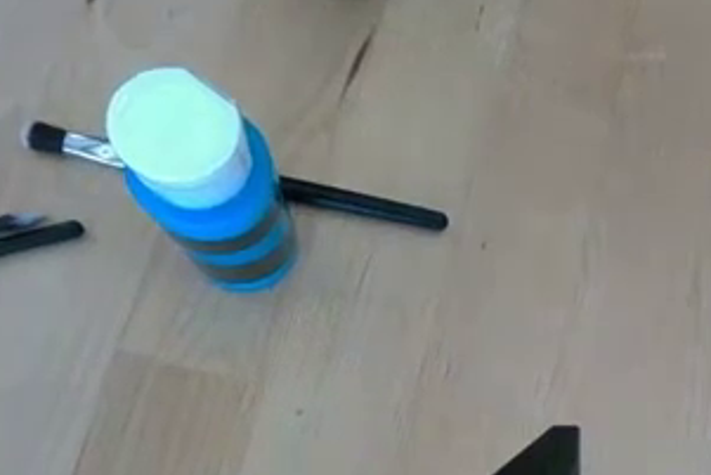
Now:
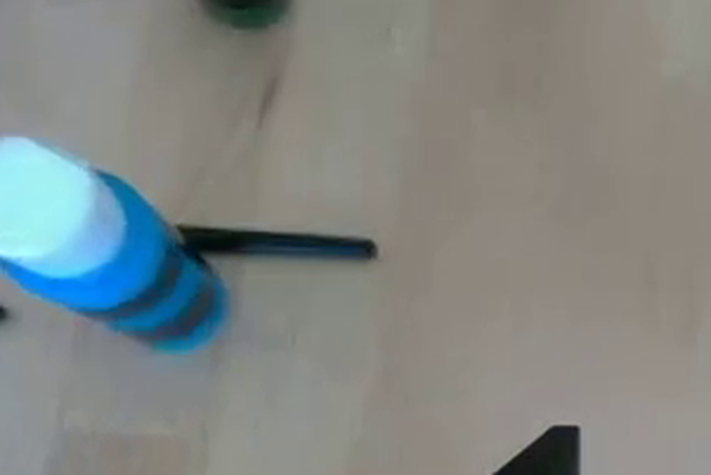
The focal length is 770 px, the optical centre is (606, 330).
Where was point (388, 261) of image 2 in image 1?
[455, 236]
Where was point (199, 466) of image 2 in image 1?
[251, 407]
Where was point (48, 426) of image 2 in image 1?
[110, 348]
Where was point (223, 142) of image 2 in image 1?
[312, 99]
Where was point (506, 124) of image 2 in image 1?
[581, 122]
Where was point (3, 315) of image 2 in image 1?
[82, 233]
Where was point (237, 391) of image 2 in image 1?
[296, 340]
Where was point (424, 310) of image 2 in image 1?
[482, 288]
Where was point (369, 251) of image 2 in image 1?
[440, 224]
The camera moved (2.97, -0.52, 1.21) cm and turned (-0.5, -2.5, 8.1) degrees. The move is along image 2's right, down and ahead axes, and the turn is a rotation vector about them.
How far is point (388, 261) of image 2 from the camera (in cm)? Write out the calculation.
In image 1: (455, 236)
Lens distortion: small
Corrected for the turn = (455, 236) rotated by (0.5, 2.5, -8.1) degrees = (477, 250)
Parallax in x = 477 − 388 = 89 px
Pixels from centre = 477 − 606 = -129 px
Depth = (focal length × move right − pixels from centre × move ahead) / parallax = (770 × 2.97 − (-129) × 1.21) / 89 = (2286.9 − (-156.09)) / 89 = 2442.99 / 89 = 27.4 cm
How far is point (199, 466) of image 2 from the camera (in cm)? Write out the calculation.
In image 1: (251, 407)
Lens distortion: small
Corrected for the turn = (251, 407) rotated by (0.5, 2.5, -8.1) degrees = (305, 445)
Parallax in x = 305 − 199 = 106 px
Pixels from centre = 305 − 606 = -301 px
Depth = (focal length × move right − pixels from centre × move ahead) / parallax = (770 × 2.97 − (-301) × 1.21) / 106 = (2286.9 − (-364.21)) / 106 = 2651.11 / 106 = 25.0 cm
